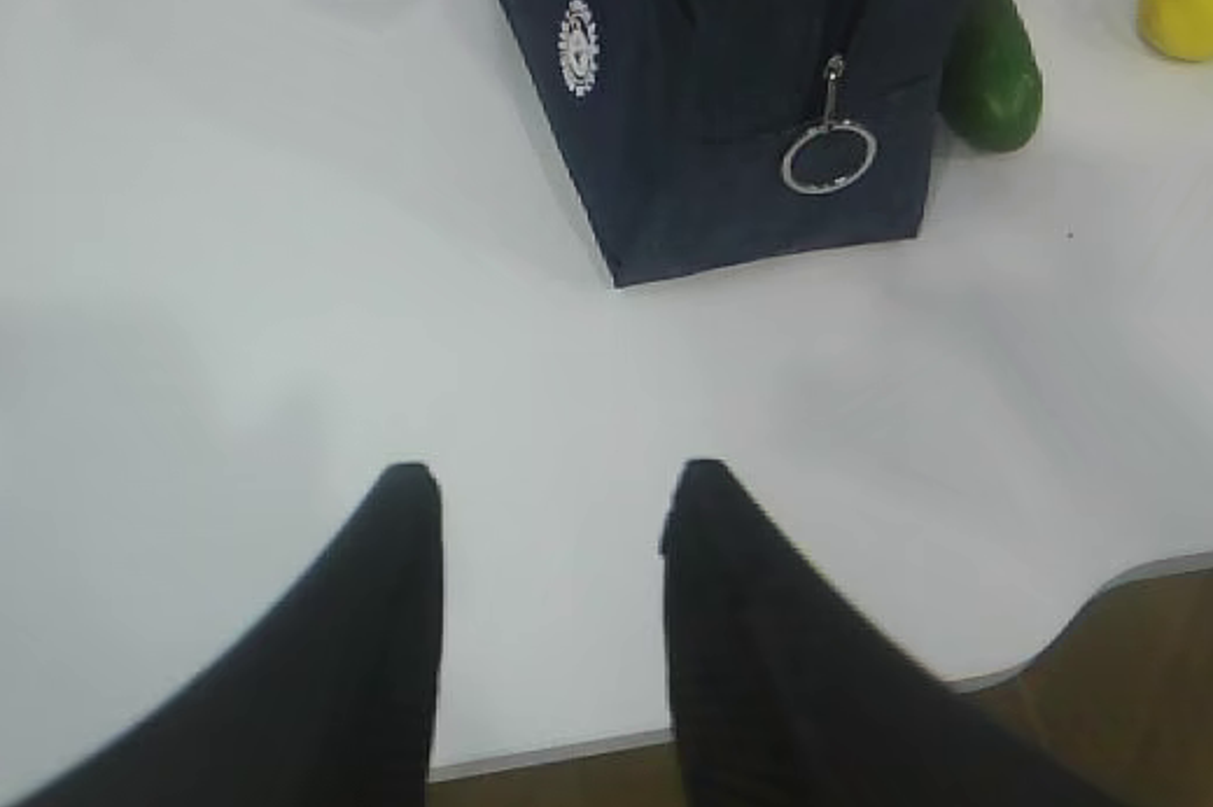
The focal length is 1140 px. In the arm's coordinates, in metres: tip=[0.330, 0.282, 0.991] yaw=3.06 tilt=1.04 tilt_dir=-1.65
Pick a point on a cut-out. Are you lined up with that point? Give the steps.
Cut-out: pixel (1139, 574)
Where the gripper would land if lowered vertically: below the picture
Offset right in the picture ≈ 0.194 m
Offset up in the picture ≈ 0.102 m
Picture right, in the arm's axes = (cos(yaw), sin(yaw)) = (cos(3.06), sin(3.06)) = (-0.997, 0.082)
Picture up, in the arm's axes = (-sin(yaw), cos(yaw)) = (-0.082, -0.997)
Move = offset right × picture right + offset up × picture up = 0.194 × (-0.997, 0.082) + 0.102 × (-0.082, -0.997) = (-0.202, -0.086) m
New position = tip + move = (0.330, 0.282) + (-0.202, -0.086) = (0.128, 0.196) m
Length of the move = √((-0.202)² + (-0.086)²) = 0.220 m
Lined up (within 0.02 m)? 0.220 ≥ 0.02, so no
